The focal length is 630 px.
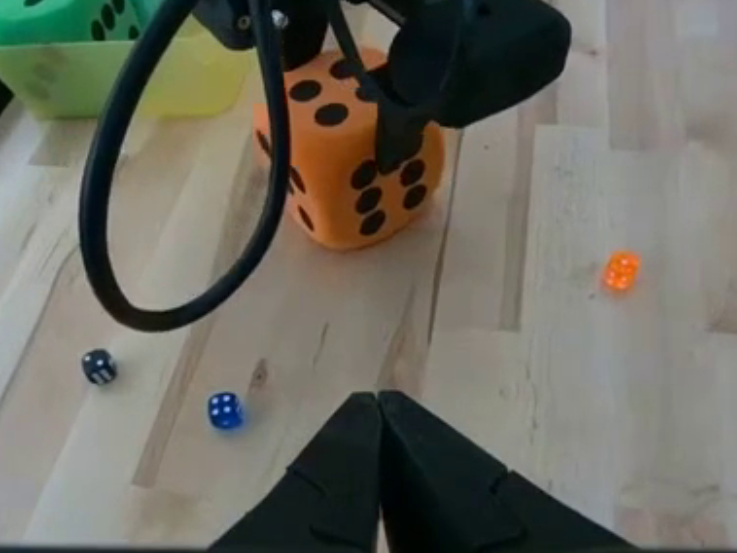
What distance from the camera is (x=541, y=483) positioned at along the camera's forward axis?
27.8 cm

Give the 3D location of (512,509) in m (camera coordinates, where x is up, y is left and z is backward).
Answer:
(-0.024, -0.015, -0.065)

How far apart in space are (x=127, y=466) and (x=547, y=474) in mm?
198

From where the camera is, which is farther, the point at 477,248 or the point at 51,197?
the point at 51,197

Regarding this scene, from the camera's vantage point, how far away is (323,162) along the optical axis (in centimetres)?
30.4

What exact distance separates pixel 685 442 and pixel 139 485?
25.1 cm

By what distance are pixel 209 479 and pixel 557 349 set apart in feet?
0.592

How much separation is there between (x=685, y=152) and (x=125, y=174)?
354 mm

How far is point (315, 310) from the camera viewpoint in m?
0.342

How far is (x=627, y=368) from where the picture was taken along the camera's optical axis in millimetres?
306

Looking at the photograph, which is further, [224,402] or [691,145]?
[691,145]

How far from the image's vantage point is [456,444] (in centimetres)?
8.3

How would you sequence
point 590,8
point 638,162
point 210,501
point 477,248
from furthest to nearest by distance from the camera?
point 590,8, point 638,162, point 477,248, point 210,501

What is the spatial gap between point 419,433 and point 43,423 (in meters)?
0.296

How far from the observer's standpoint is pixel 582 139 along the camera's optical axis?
0.399 m

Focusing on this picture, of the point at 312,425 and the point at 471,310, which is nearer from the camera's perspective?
the point at 312,425

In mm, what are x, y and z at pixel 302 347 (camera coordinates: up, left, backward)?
(-38, 35, -330)

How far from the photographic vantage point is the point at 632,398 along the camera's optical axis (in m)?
0.298

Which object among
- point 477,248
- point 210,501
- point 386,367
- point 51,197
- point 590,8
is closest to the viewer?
point 210,501

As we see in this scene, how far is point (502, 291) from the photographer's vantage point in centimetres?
33.9

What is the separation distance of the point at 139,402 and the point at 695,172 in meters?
0.335

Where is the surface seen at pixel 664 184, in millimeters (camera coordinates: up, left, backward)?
(52, -167, -373)

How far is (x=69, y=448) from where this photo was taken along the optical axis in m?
0.306
